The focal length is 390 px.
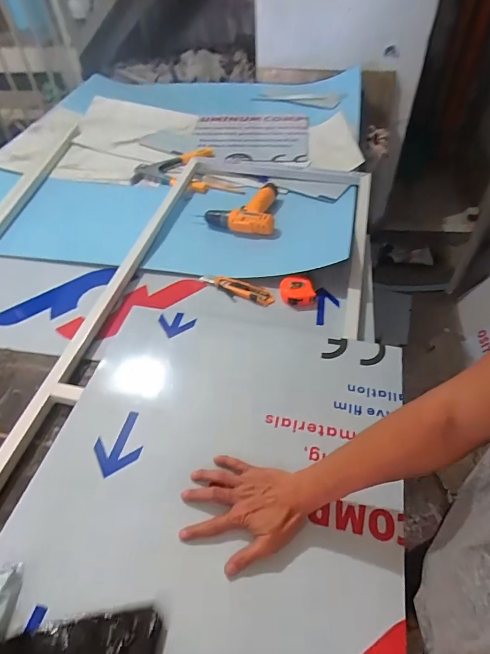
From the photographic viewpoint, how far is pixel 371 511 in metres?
0.555

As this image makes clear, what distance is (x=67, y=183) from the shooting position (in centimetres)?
131.3

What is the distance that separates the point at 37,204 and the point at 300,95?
1.137 m

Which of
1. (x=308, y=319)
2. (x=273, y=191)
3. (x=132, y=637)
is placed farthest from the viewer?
(x=273, y=191)

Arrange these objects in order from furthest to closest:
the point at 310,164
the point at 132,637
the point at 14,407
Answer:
the point at 310,164, the point at 14,407, the point at 132,637

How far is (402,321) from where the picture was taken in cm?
195.6

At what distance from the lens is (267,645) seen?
0.466 meters

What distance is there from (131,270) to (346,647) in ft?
2.663

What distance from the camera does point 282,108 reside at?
1.548 meters

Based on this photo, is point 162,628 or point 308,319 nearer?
point 162,628

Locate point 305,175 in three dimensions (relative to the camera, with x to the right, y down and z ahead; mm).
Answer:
(186, -470, 1198)

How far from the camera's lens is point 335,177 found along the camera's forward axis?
117.8cm

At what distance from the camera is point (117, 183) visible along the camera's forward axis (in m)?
1.289

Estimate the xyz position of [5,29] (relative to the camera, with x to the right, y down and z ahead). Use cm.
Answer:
(-116.6, -145.1, 188.8)

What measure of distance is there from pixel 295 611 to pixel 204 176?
115.2 centimetres

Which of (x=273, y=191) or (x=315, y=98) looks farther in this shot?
(x=315, y=98)

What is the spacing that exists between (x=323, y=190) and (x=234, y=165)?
31.8 centimetres

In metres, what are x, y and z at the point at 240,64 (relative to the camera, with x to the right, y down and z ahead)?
(-0.018, -1.165, 1.721)

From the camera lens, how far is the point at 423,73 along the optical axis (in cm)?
157.8

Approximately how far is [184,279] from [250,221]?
23.5cm

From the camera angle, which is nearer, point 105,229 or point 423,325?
point 105,229

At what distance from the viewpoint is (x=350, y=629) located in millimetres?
474

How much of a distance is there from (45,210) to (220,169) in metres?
0.678
